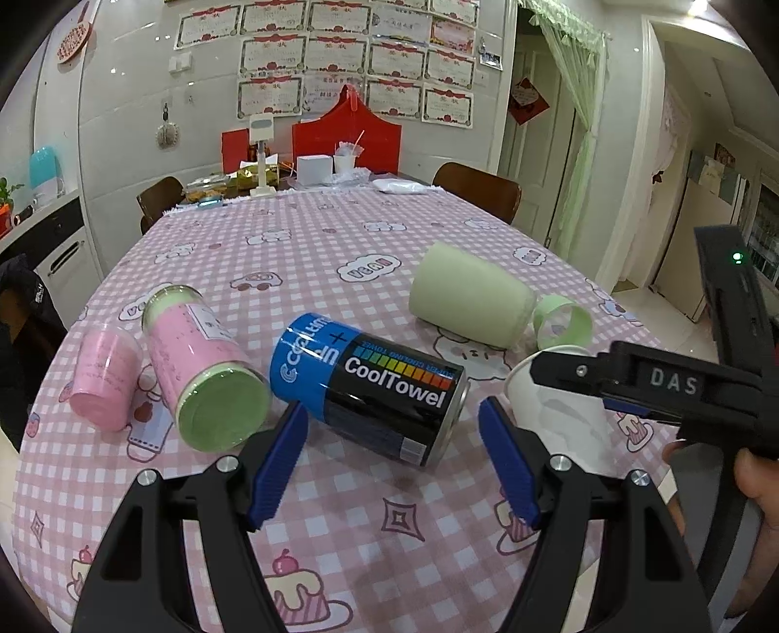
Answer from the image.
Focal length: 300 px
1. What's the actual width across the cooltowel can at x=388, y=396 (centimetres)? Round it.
6 centimetres
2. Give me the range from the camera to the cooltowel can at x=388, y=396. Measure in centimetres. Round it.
15 centimetres
